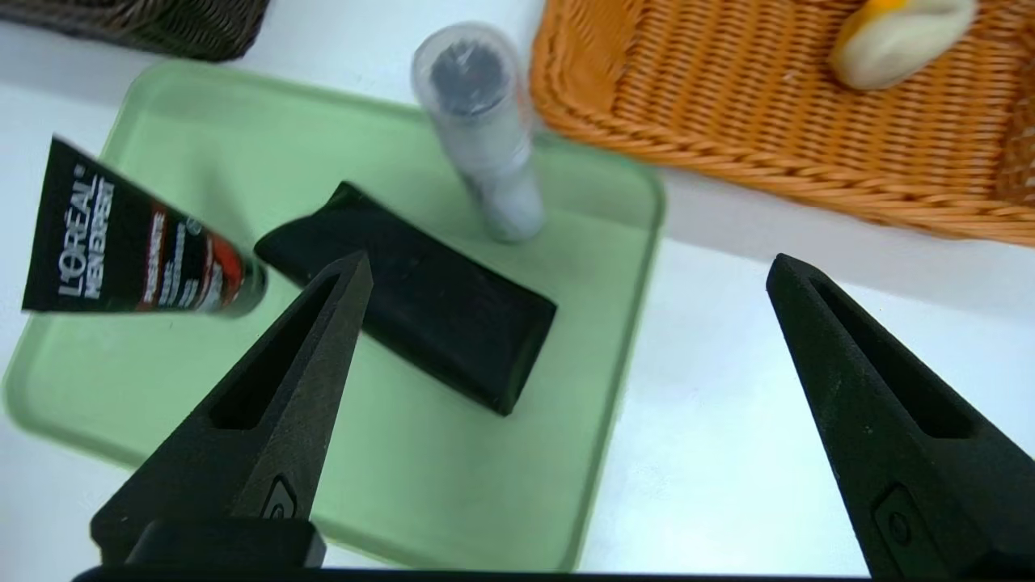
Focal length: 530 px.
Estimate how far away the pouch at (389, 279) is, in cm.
31.3
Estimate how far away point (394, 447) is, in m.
0.313
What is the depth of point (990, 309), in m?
0.295
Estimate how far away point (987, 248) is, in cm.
30.2
